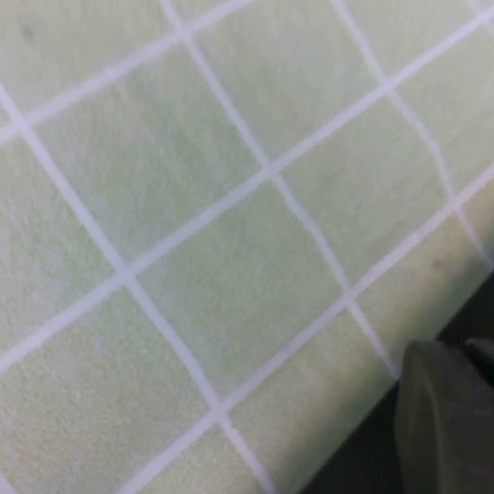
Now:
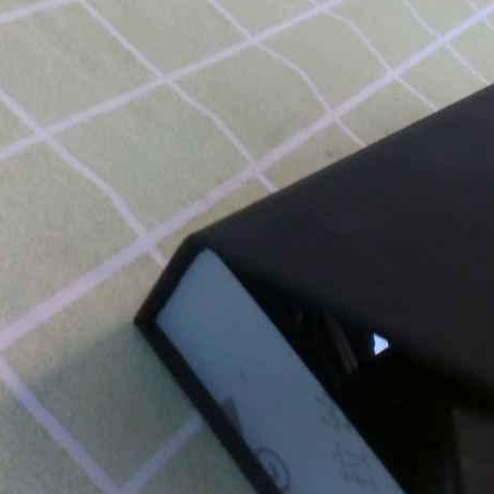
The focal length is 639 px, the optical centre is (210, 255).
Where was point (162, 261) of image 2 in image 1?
[230, 431]
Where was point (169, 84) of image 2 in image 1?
[273, 178]
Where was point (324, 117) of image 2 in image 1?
[443, 208]
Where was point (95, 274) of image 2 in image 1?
[162, 460]
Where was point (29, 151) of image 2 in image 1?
[108, 300]
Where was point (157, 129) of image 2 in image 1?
[252, 251]
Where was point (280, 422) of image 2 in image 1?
out of view
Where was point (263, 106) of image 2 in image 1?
[377, 202]
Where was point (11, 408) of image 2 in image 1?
out of view
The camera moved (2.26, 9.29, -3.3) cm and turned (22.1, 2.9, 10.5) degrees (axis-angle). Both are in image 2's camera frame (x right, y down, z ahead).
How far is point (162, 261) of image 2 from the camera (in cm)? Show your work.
Match in image 1: (230, 431)
Lens distortion: small
With the camera's turn undone = (230, 431) rotated by (-22.1, -2.9, -10.5) degrees = (263, 737)
Shift in y = 737 - 261 = 476 px
Pixels from centre = 737 - 255 = 482 px
Depth = (focal length × move down - pixels from centre × move ahead) / shift = (639 × 9.29 - 482 × (-3.3)) / 476 = (5936.31 - (-1590.6)) / 476 = 7526.91 / 476 = 15.8 cm
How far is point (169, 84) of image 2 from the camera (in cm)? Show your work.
Match in image 1: (273, 178)
Lens distortion: small
With the camera's turn undone = (273, 178) rotated by (-22.1, -2.9, -10.5) degrees = (249, 420)
Shift in y = 420 - 84 = 336 px
Pixels from centre = 420 - 255 = 165 px
Depth = (focal length × move down - pixels from centre × move ahead) / shift = (639 × 9.29 - 165 × (-3.3)) / 336 = (5936.31 - (-544.5)) / 336 = 6480.81 / 336 = 19.3 cm
